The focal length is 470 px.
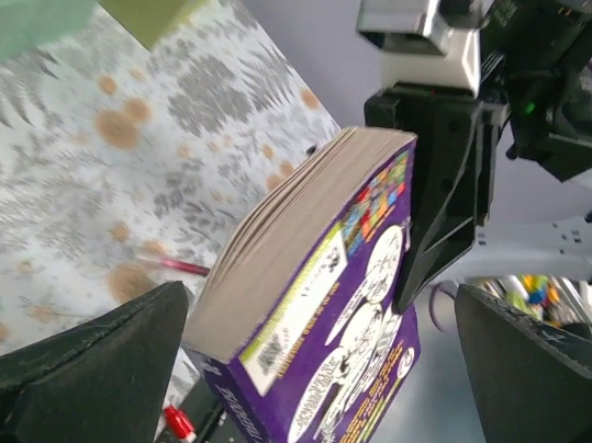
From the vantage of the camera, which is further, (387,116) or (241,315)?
(387,116)

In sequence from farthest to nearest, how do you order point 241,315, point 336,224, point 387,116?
point 387,116 > point 336,224 > point 241,315

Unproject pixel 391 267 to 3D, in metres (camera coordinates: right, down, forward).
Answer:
(0.052, 0.025, 0.253)

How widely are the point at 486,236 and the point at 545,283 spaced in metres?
0.677

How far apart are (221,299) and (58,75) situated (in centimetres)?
42.9

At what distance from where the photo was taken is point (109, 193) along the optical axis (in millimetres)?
478

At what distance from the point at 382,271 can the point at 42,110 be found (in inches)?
15.22

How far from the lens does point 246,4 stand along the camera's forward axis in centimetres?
80.3

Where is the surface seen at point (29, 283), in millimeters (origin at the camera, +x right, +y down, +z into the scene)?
(-218, 51, 397)

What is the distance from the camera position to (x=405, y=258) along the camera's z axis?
10.55 inches

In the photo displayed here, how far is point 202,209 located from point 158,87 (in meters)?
0.161

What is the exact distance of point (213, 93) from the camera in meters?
0.639

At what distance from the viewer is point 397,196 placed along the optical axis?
22.6 cm

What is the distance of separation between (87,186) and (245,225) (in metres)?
0.332

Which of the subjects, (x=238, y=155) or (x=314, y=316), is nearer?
(x=314, y=316)

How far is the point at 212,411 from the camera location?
0.462m

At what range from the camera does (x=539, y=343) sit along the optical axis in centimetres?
9.0

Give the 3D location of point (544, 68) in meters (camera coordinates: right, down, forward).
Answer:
(0.162, -0.100, 0.299)

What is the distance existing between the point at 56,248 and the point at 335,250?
1.058 ft

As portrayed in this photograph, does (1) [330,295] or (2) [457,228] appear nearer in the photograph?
(1) [330,295]

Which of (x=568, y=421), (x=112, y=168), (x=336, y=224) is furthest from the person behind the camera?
(x=112, y=168)

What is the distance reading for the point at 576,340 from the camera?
0.092 metres

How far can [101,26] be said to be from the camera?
558 millimetres
